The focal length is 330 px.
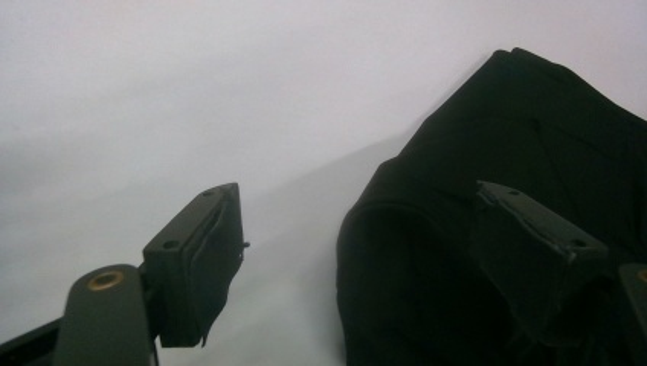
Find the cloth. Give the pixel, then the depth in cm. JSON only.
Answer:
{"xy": [534, 166], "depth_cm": 19.4}

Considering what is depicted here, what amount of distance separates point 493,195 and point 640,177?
204mm

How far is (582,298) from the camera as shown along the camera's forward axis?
0.215 feet

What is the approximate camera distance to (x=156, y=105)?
16.0 centimetres

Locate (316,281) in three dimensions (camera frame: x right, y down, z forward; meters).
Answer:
(-0.003, 0.042, 0.142)

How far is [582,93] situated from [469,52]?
88 mm

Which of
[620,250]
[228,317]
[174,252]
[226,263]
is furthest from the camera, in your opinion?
[620,250]

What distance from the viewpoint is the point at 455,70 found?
0.691 feet

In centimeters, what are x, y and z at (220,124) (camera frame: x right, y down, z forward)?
(-5.1, -2.9, 16.2)

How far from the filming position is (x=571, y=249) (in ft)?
0.213

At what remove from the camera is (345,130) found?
176 mm

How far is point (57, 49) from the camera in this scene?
0.162 meters

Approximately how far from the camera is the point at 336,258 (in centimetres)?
14.5

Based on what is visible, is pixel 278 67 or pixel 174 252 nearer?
pixel 174 252

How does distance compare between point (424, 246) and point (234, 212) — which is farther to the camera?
point (424, 246)

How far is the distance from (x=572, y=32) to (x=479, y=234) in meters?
0.253

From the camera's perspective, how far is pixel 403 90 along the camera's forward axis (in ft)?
0.639

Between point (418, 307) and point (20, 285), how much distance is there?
0.151m
